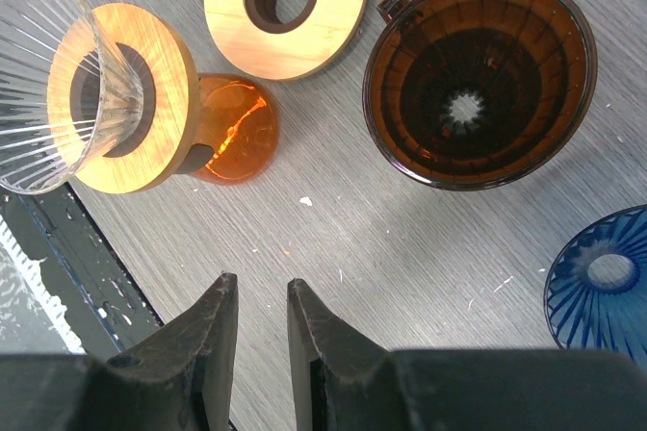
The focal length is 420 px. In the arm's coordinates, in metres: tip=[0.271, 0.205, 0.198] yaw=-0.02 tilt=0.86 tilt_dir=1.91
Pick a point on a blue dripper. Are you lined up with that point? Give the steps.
Blue dripper: at (627, 279)
Where the gripper would land if it went straight down: (358, 239)
Error right in the image ≈ 0.166 m
Error up in the image ≈ -0.019 m
Image right, in the arm's axes = (cos(yaw), sin(yaw)) = (cos(-0.02), sin(-0.02)) = (1.000, -0.020)
Image up, in the arm's axes = (-sin(yaw), cos(yaw)) = (0.020, 1.000)
Move = error right * image right + error up * image up = 0.166 * (1.000, -0.020) + (-0.019) * (0.020, 1.000) = (0.166, -0.022) m
Goal = tip + move = (0.271, 0.205) + (0.166, -0.022) = (0.437, 0.183) m
Distance to move = sqrt(0.166^2 + (-0.022)^2) = 0.167 m
Lined up (within 0.02 m)? 0.167 >= 0.02, so no
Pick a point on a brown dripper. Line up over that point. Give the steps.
Brown dripper: at (478, 91)
Where the gripper would land if it went straight down: (358, 239)
Error right in the image ≈ 0.080 m
Error up in the image ≈ 0.102 m
Image right, in the arm's axes = (cos(yaw), sin(yaw)) = (cos(-0.02), sin(-0.02)) = (1.000, -0.020)
Image up, in the arm's axes = (-sin(yaw), cos(yaw)) = (0.020, 1.000)
Move = error right * image right + error up * image up = 0.080 * (1.000, -0.020) + 0.102 * (0.020, 1.000) = (0.082, 0.100) m
Goal = tip + move = (0.271, 0.205) + (0.082, 0.100) = (0.353, 0.305) m
Distance to move = sqrt(0.082^2 + 0.100^2) = 0.129 m
Lined up to begin with (within 0.02 m)? 0.129 >= 0.02, so no
